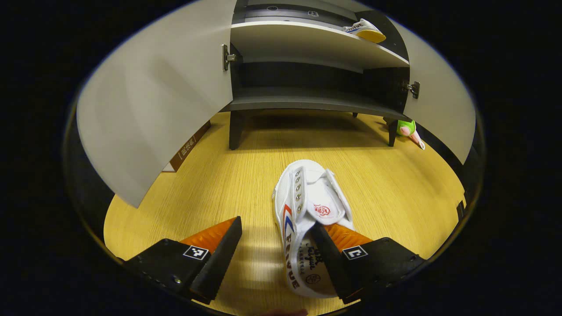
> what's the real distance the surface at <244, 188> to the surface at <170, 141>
0.152 m
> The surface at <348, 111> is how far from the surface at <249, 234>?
0.291 m
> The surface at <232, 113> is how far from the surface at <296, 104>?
0.127 m
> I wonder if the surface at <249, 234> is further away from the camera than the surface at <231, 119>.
nope
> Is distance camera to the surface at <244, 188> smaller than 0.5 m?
yep
